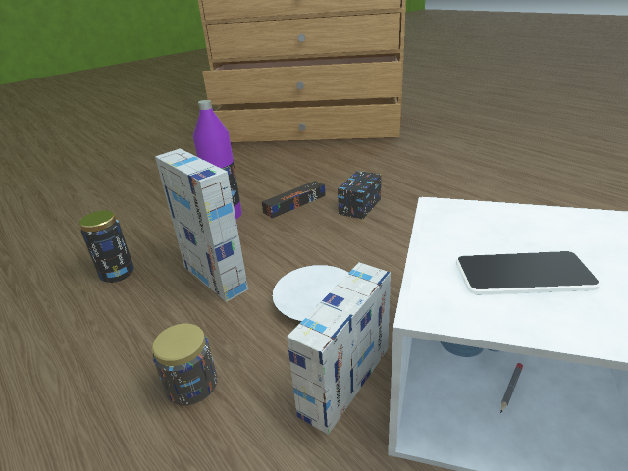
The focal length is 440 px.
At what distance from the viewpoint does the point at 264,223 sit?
3.839 ft

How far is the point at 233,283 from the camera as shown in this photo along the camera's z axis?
2.940 feet

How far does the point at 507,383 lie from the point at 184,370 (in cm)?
49.0

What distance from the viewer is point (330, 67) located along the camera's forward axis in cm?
154.1

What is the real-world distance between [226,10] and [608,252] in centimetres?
150.1

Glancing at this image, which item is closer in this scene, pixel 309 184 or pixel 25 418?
pixel 25 418

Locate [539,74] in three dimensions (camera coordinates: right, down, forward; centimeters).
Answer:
(118.9, -85.3, 233.3)

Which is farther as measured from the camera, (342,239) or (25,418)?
(342,239)

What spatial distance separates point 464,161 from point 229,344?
100.0 cm

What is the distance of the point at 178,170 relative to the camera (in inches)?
32.06

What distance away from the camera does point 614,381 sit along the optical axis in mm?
671

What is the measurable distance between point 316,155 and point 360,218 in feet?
1.568

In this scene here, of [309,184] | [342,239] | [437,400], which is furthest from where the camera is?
[309,184]

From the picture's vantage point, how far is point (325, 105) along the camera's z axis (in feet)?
5.942

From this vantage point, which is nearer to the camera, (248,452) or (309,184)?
(248,452)

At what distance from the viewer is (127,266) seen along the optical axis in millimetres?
987

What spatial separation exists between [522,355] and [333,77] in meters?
1.158

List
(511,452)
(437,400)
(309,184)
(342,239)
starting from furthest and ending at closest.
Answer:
(309,184)
(342,239)
(437,400)
(511,452)

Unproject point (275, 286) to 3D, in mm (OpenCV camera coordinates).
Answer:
(-79, 103, 904)

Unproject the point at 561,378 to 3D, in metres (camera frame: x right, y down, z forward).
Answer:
(0.382, 0.220, 0.682)

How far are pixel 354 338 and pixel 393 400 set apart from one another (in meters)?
0.109

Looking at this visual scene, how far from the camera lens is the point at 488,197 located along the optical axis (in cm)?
121.2

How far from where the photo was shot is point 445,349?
745 millimetres
